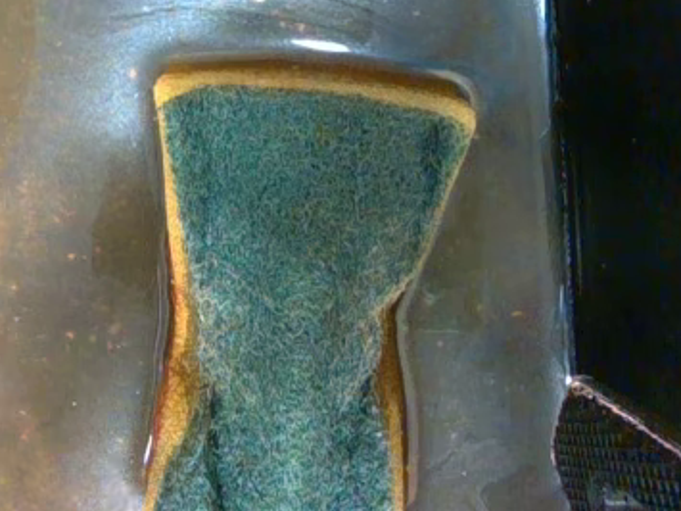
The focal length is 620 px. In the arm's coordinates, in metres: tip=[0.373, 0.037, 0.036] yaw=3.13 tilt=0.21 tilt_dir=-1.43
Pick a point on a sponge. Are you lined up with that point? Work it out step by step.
Sponge: pixel (313, 148)
Going straight down, the gripper lands at: (257, 359)
Gap right in the image ≈ 0.009 m
Gap up in the image ≈ 0.038 m
Image right, in the arm's axes = (cos(yaw), sin(yaw)) = (cos(3.13), sin(3.13)) = (-1.000, 0.012)
Image up, in the arm's axes = (-sin(yaw), cos(yaw)) = (-0.012, -1.000)
Move = gap right × image right + gap up × image up = 0.009 × (-1.000, 0.012) + 0.038 × (-0.012, -1.000) = (-0.009, -0.038) m
Target = tip + move = (0.373, 0.037) + (-0.009, -0.038) = (0.364, -0.001) m
Length of the move = √((-0.009)² + (-0.038)²) = 0.039 m
Lined up (within 0.02 m)? 0.039 ≥ 0.02, so no
